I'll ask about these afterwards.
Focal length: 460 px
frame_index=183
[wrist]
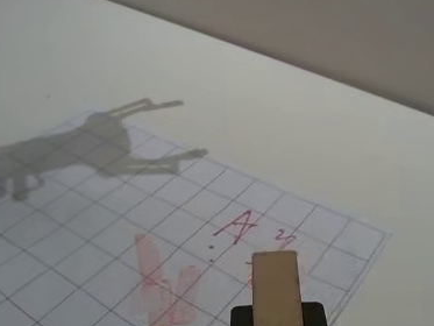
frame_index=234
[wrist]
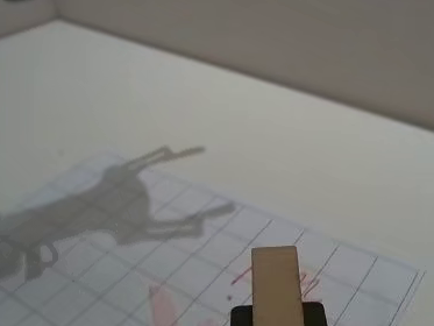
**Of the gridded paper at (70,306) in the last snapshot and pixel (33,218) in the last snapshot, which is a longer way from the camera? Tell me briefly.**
Pixel (33,218) in the last snapshot sits farther back.

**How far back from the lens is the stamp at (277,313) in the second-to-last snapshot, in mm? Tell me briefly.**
Roughly 157mm.

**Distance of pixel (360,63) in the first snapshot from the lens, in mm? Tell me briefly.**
Somewhere near 450mm.

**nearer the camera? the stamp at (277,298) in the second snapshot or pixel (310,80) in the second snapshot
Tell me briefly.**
It's the stamp at (277,298) in the second snapshot.

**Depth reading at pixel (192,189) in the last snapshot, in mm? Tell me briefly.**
About 360mm.

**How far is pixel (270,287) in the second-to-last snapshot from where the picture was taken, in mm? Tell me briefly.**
Maybe 164mm.

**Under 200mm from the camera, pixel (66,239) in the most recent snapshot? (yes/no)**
No

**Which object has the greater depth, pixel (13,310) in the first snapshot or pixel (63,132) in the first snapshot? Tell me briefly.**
I think pixel (63,132) in the first snapshot.

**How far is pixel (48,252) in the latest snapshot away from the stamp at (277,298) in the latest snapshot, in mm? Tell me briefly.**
209mm

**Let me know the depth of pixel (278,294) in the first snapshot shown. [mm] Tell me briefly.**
162mm or so.

